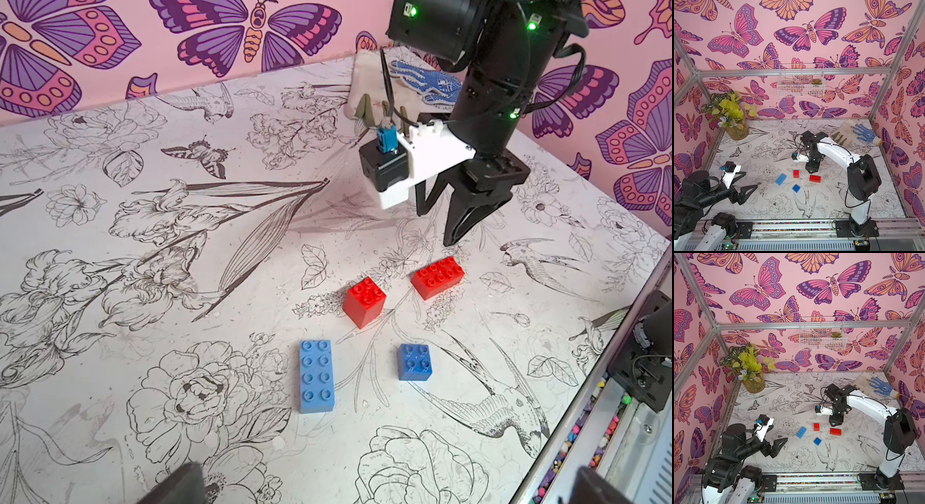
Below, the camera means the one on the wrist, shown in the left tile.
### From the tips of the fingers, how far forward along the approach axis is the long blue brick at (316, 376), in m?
The long blue brick at (316, 376) is 0.215 m ahead.

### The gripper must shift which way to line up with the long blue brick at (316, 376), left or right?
Looks like left.

